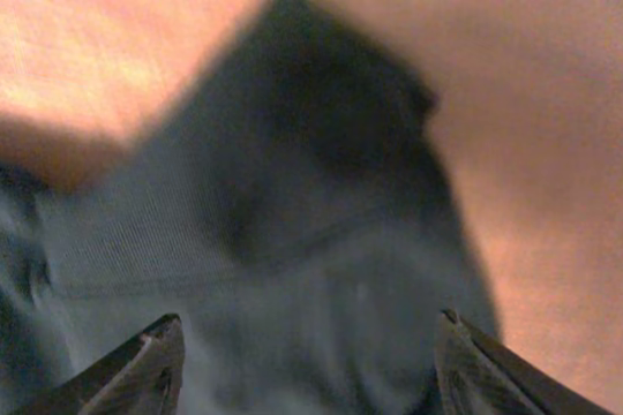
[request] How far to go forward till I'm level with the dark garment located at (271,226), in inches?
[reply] It's 2.1 inches.
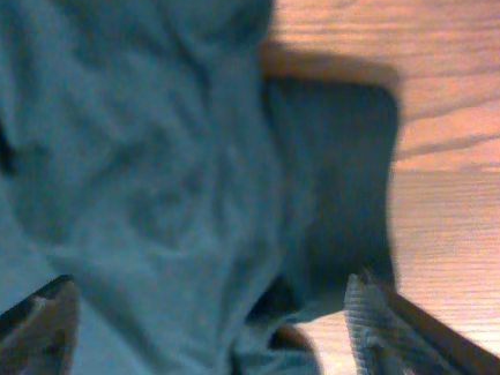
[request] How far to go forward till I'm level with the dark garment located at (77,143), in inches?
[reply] It's 6.3 inches.
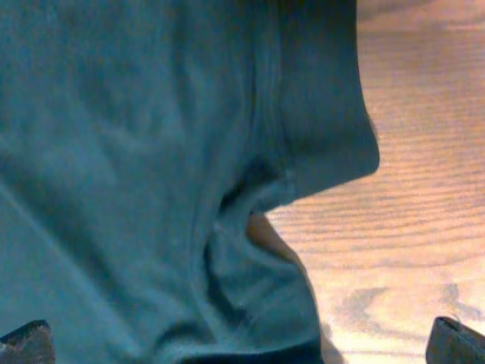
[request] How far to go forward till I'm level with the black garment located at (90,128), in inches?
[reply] It's 6.7 inches.
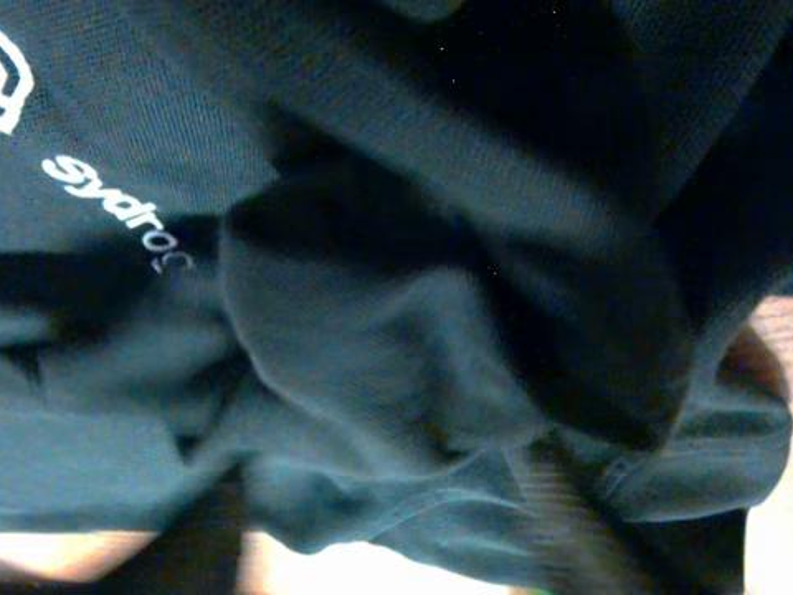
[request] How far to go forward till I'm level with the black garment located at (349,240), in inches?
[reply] It's 1.1 inches.
